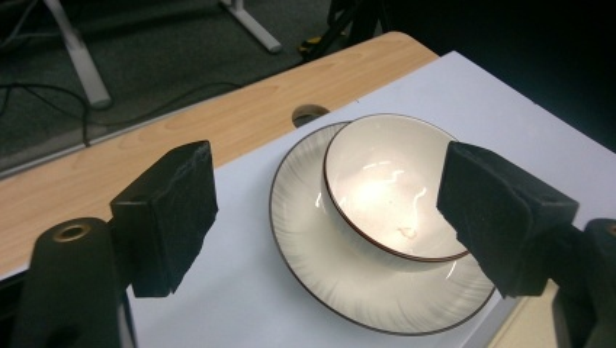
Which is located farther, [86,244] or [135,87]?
[135,87]

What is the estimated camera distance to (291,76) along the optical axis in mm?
401

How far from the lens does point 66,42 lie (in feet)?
4.19

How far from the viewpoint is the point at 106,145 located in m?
0.31

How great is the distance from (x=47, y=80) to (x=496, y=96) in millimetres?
1600

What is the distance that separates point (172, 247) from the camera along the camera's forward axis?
2.94 inches

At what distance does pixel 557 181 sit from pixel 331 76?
0.28 metres

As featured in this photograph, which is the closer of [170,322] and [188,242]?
[188,242]

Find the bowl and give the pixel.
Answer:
(385, 190)

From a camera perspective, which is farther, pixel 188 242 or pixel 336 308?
pixel 336 308

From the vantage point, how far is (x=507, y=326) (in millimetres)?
230

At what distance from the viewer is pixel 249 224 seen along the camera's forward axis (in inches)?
10.07

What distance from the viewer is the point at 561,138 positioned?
36.6 cm

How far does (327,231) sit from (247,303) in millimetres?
81

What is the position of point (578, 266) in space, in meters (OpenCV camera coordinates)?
(0.056, 0.019, 0.064)

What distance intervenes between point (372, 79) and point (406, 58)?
0.08 m

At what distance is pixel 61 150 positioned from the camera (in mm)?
1084

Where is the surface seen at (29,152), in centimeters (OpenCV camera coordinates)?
(-94.4, -7.2, 106.0)
